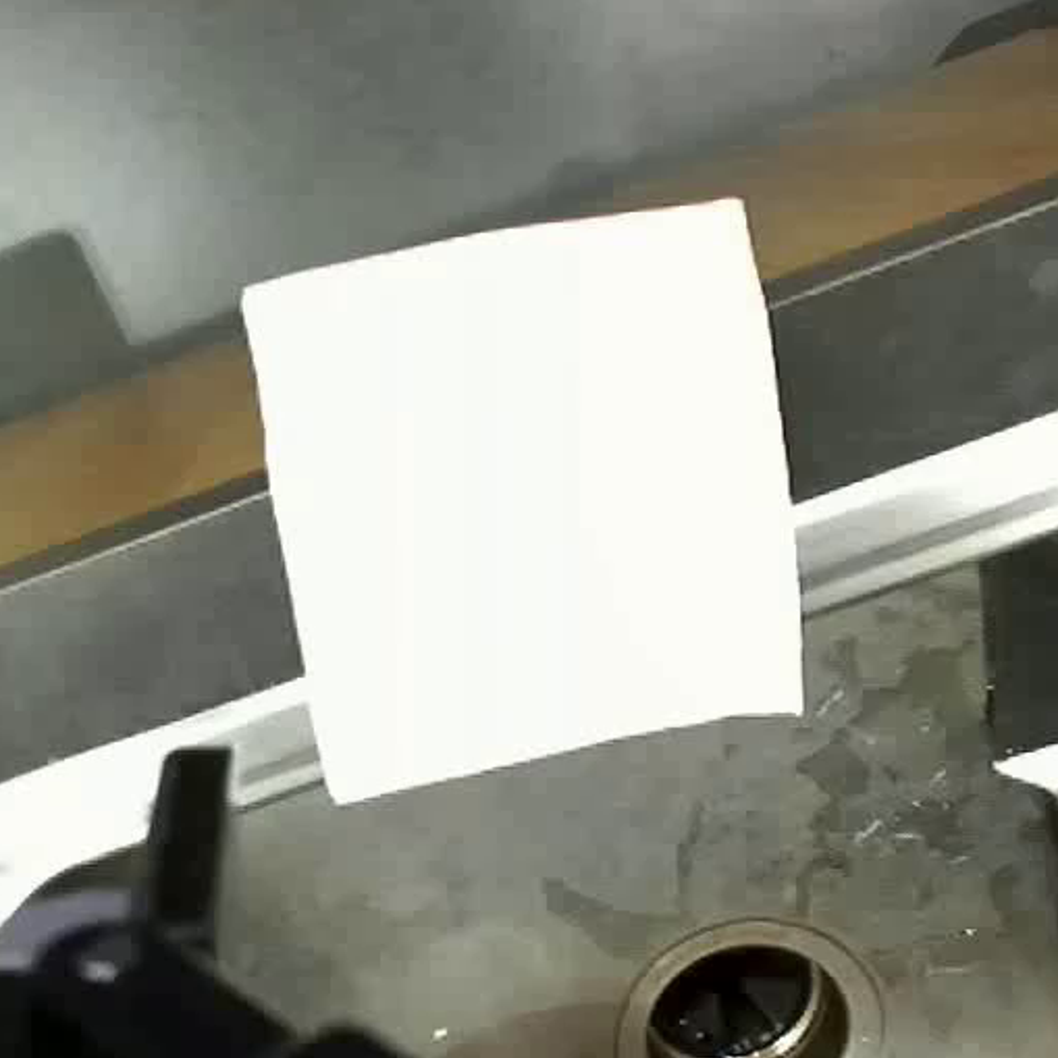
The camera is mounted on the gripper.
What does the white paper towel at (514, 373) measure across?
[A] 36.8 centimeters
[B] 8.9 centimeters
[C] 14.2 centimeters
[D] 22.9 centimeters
[C]
